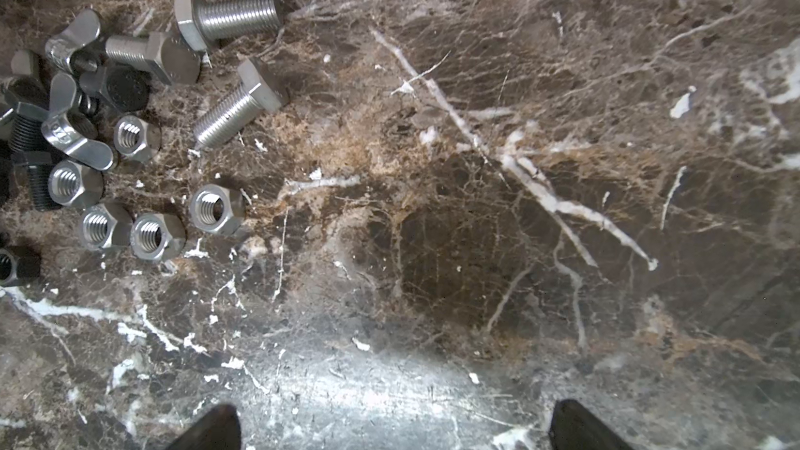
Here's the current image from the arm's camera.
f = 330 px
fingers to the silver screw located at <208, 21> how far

I'd put it at 7.7 inches.

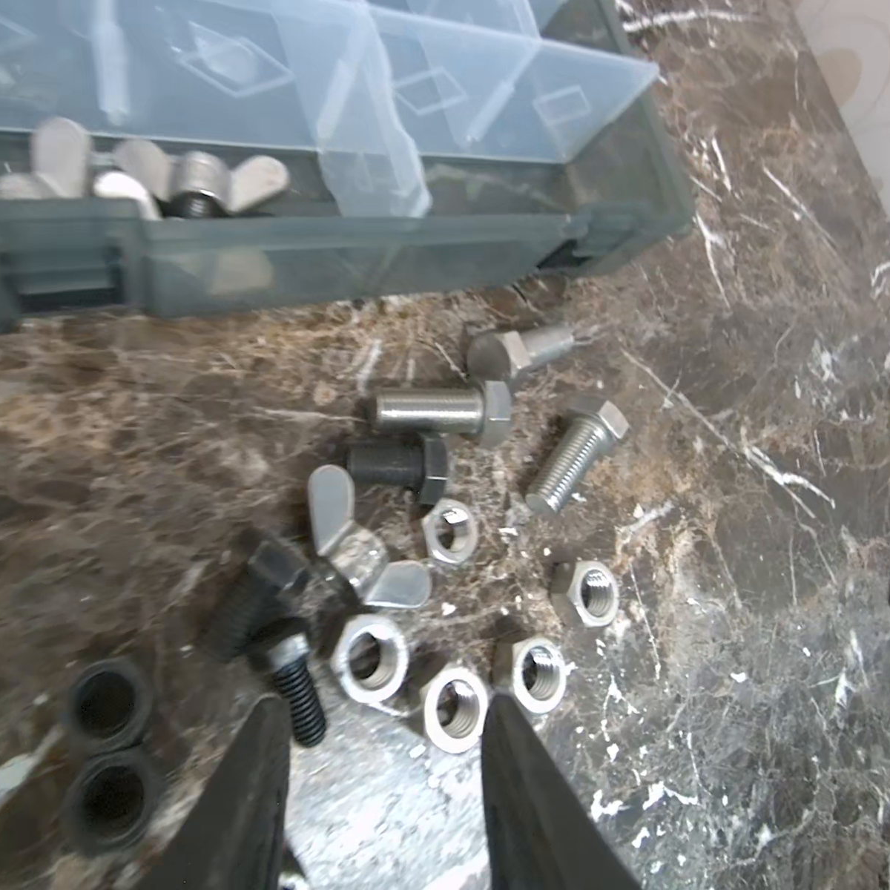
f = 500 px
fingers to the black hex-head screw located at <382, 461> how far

I'd put it at 3.4 inches.

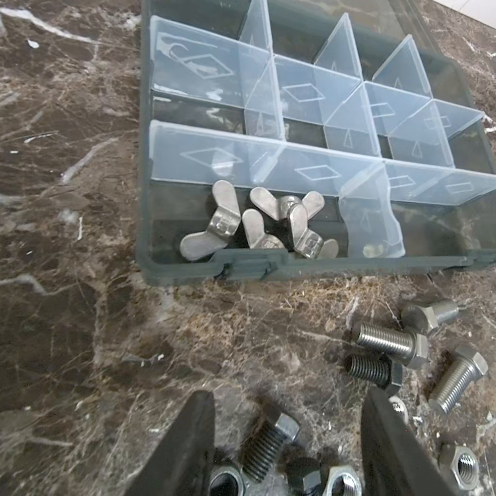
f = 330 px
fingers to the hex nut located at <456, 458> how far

I'd put it at 7.8 inches.

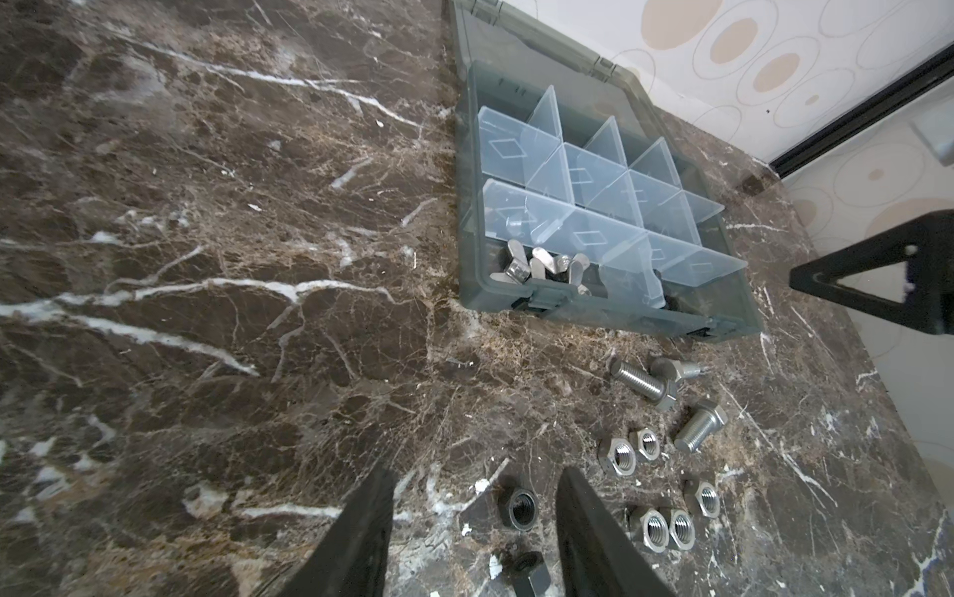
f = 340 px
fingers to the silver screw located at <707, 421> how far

I'd put it at 10.9 inches.

